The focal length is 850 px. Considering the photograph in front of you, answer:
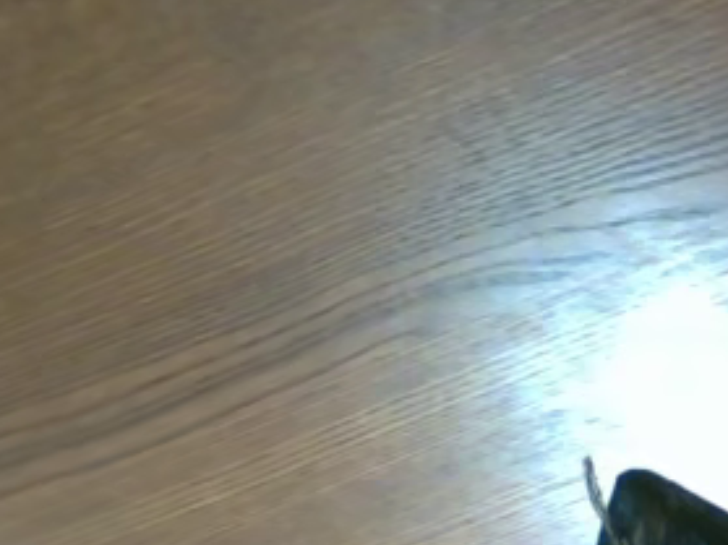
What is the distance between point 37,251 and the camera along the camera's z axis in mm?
244

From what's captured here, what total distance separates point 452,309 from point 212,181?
0.087m

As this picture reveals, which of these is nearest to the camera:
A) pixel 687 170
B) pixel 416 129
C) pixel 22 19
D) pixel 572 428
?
pixel 22 19

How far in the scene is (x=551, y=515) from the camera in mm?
317

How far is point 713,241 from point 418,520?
13.3cm

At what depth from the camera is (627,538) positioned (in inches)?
4.00

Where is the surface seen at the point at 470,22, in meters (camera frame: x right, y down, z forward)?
(0.030, -0.073, 0.251)

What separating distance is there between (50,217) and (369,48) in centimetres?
10.7

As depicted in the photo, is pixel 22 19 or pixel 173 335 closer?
pixel 22 19

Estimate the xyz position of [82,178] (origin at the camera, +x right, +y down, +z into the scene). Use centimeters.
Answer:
(-8.3, -2.7, 24.0)

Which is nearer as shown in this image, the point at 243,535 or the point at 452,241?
the point at 452,241

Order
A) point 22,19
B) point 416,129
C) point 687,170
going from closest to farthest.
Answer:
point 22,19 < point 416,129 < point 687,170

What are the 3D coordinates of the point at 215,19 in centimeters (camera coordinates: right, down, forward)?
(-4.2, -7.2, 23.3)

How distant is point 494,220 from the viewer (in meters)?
0.274

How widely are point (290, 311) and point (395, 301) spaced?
33mm

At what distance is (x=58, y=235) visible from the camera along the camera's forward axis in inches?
9.60

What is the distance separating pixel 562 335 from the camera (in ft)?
0.961

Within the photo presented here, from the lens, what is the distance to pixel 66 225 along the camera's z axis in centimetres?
24.3

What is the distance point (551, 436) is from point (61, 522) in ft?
0.547

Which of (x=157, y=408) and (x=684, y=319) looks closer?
(x=157, y=408)

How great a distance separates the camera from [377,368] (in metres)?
0.283

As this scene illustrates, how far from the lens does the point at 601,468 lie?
314 mm

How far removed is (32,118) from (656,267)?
0.200m
